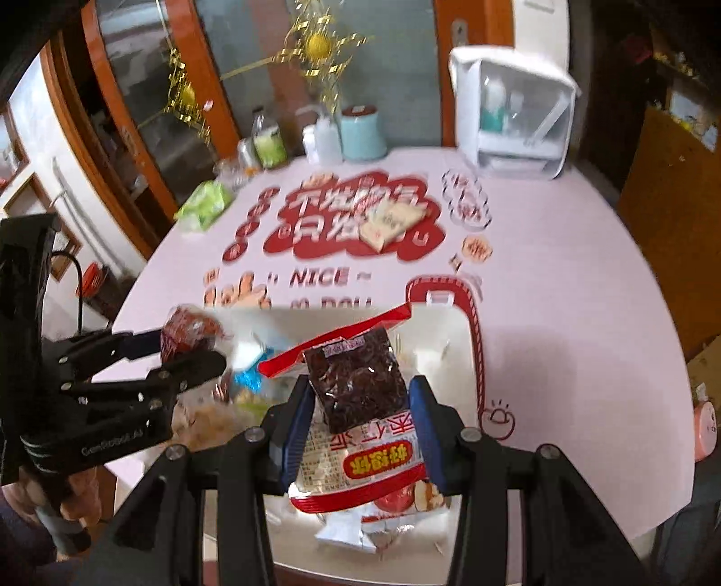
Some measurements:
[INFO] the surface at (426, 193) depth value (millimeters): 509
[INFO] the surface at (373, 272) depth value (millimeters): 405
[INFO] the surface at (342, 185) depth value (millimeters): 566
[INFO] the surface at (449, 297) depth value (millimeters): 361
[INFO] the surface at (378, 94) depth value (millimeters): 565
[INFO] the surface at (576, 373) depth value (millimeters): 267
[INFO] Euclidean distance the surface at (576, 373) to the surface at (449, 297) (millimeters): 206
